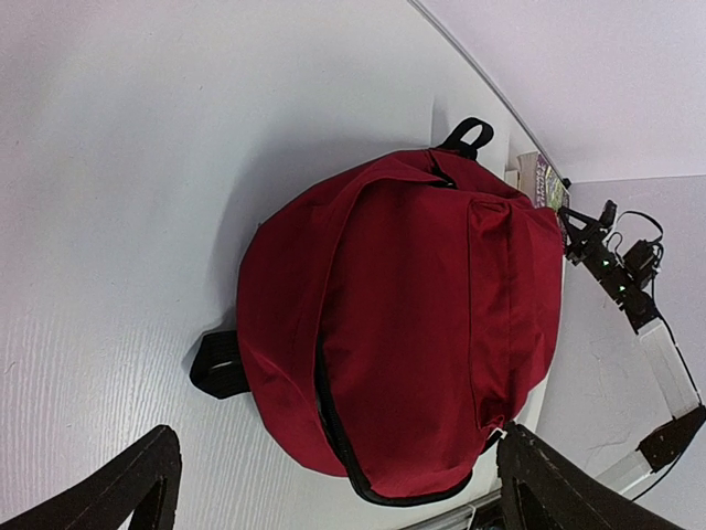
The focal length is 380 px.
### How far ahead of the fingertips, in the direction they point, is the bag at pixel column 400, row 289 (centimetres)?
~16.7 cm

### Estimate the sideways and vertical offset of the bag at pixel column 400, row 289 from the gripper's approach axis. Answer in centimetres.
4.0 cm right, 4.7 cm down

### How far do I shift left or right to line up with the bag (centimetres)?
4.0 cm right

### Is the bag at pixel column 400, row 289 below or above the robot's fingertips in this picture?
above

